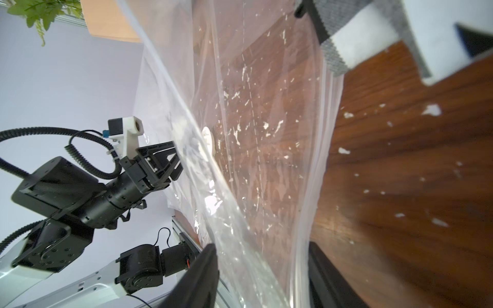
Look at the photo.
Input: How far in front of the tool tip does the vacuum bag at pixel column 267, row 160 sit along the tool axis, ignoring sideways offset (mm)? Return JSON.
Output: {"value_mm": 90}
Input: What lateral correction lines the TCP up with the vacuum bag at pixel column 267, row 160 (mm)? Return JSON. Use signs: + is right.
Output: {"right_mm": 16}
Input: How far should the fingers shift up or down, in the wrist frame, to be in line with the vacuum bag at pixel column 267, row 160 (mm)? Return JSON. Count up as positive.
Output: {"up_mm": 5}
